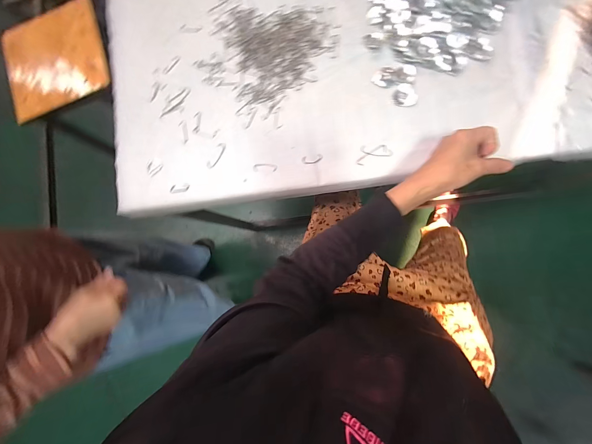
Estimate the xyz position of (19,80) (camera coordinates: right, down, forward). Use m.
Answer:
(-0.746, -0.382, 0.715)

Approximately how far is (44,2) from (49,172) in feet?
2.51

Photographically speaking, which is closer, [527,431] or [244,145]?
[244,145]

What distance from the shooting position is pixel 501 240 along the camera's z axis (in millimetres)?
1287

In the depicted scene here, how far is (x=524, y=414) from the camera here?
1.26m

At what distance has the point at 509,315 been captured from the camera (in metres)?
1.31

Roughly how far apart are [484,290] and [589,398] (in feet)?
1.68

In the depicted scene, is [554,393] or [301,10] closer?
[301,10]

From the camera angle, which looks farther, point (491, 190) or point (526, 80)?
point (491, 190)

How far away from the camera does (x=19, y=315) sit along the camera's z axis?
376 millimetres

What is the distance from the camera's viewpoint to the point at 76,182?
3.817ft

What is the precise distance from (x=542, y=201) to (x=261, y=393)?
1.46 meters

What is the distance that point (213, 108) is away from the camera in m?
0.50

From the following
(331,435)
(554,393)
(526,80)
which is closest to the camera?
(331,435)

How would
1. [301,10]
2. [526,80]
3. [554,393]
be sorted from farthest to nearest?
[554,393], [301,10], [526,80]

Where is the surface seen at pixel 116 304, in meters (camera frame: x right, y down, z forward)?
(-0.294, 0.135, 0.432)

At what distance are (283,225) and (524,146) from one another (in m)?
1.00

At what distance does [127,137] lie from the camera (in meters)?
0.51

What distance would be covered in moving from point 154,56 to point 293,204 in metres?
0.88

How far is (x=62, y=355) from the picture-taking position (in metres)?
0.38

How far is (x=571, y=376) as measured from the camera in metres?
1.11

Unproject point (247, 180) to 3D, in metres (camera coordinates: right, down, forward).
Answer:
(-0.087, -0.074, 0.472)

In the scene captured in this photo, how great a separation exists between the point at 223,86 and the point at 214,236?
0.87 m
